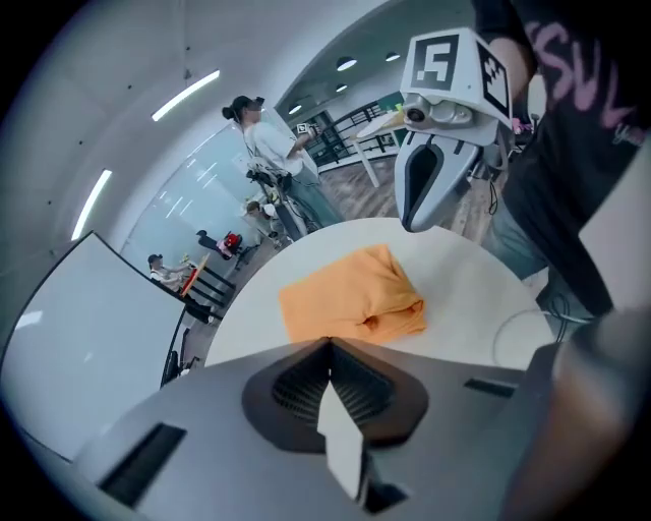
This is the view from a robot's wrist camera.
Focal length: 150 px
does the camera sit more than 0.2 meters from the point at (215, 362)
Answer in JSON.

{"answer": true}

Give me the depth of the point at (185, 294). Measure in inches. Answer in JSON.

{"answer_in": 83.9}

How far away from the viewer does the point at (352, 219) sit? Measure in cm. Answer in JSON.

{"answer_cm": 176.3}

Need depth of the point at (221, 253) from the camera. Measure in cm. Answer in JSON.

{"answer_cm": 275.5}

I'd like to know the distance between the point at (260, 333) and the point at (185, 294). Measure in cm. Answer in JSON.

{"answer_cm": 291.1}

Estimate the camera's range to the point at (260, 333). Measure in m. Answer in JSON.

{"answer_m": 0.391}

